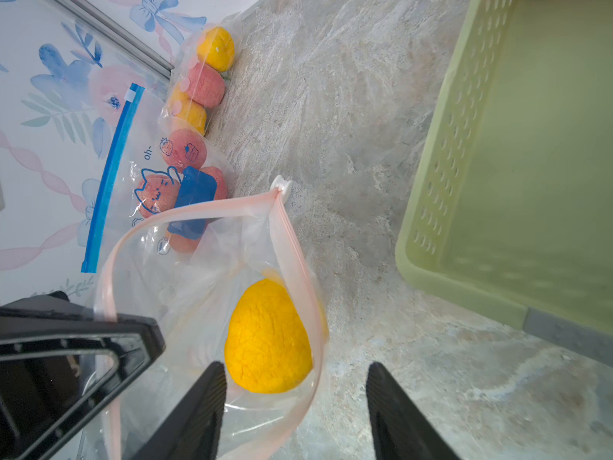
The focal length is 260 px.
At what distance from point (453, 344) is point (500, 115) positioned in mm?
179

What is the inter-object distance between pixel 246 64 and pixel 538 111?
0.424m

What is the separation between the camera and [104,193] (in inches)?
12.53

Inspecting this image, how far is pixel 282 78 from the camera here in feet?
1.282

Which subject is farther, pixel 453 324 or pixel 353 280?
pixel 353 280

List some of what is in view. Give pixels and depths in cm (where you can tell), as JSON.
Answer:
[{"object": "white slider", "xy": [281, 186]}, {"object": "blue zipper", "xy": [113, 179], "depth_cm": 32.2}]

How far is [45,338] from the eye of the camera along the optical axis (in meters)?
0.097

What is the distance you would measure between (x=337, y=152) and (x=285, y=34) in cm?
23.6

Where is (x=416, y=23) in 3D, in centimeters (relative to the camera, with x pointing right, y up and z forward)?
(11.9, 20.9, 28.4)

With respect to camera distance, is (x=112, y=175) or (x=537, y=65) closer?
(x=537, y=65)

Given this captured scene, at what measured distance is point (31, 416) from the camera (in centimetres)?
10.5

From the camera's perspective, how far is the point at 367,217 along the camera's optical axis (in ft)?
0.888

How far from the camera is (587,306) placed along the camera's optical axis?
17.3 cm

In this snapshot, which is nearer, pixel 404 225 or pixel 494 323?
pixel 404 225

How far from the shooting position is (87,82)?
1.820 ft

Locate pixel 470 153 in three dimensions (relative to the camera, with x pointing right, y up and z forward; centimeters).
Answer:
(13.8, 6.1, 22.3)

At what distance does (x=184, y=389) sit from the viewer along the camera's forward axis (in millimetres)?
376

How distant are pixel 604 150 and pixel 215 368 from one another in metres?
0.270
